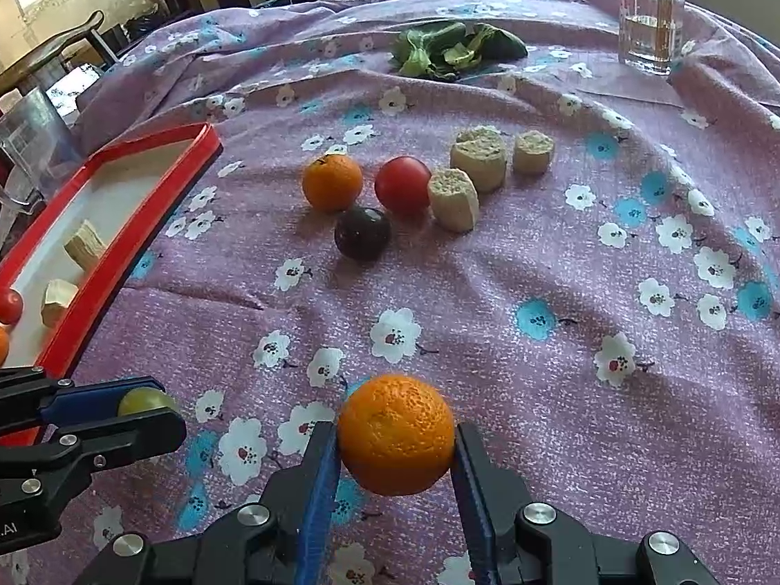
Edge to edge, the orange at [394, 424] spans 0.032 meters.
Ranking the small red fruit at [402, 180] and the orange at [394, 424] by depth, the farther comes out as the small red fruit.
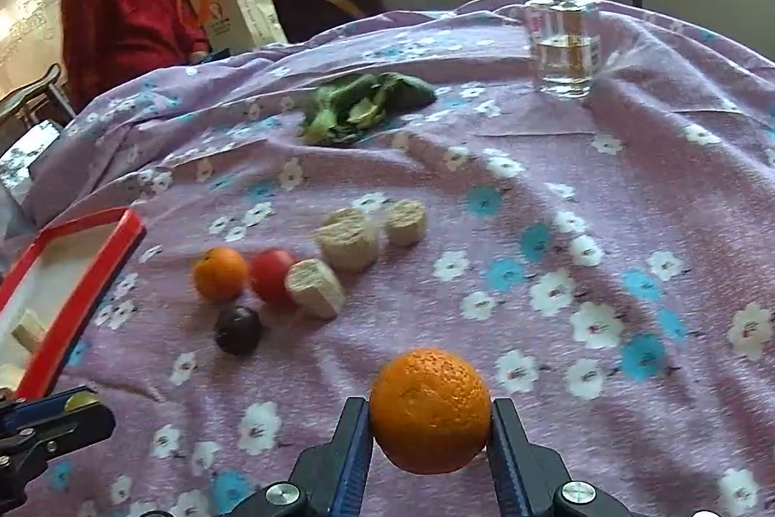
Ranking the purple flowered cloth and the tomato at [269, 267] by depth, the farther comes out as the tomato.
